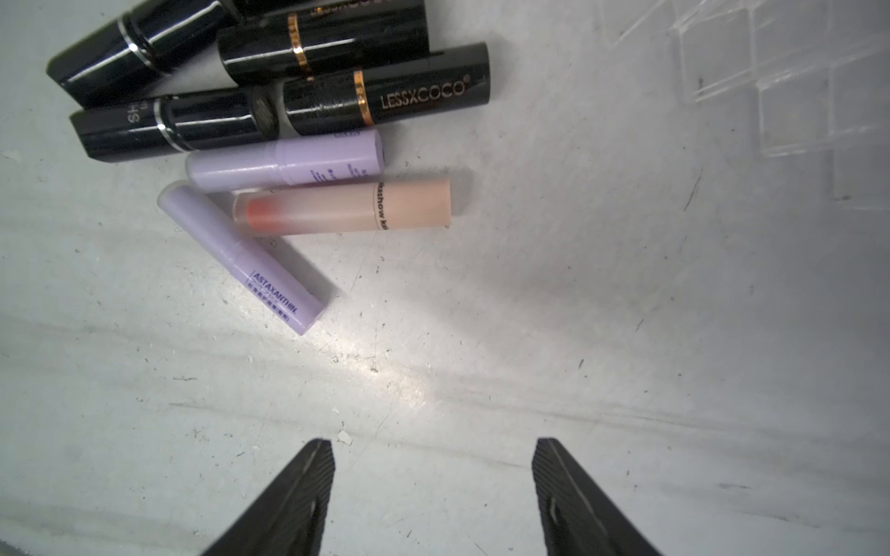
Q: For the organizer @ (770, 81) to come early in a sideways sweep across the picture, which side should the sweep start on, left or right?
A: Right
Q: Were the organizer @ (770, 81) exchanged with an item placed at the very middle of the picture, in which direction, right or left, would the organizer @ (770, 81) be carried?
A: Left
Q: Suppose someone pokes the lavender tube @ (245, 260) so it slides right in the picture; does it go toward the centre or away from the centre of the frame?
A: Toward the centre
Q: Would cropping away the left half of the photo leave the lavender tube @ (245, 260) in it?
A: No
